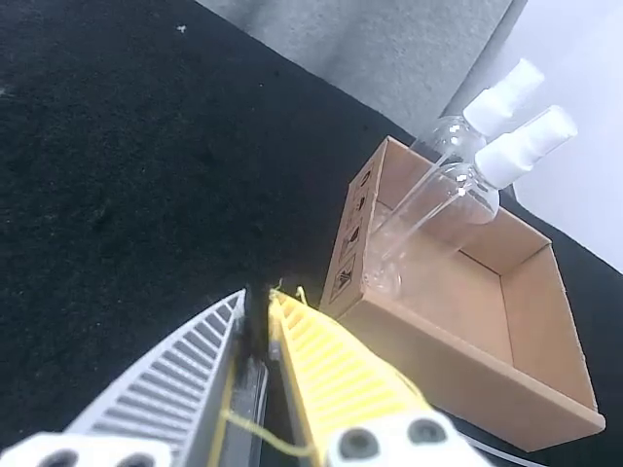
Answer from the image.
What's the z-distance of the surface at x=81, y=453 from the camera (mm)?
66 mm

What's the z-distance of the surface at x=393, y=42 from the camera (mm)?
553 mm

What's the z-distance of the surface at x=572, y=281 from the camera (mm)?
424 mm

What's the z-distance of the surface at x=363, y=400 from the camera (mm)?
87 mm

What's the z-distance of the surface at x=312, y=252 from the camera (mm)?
292 mm

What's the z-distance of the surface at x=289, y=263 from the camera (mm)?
276 mm

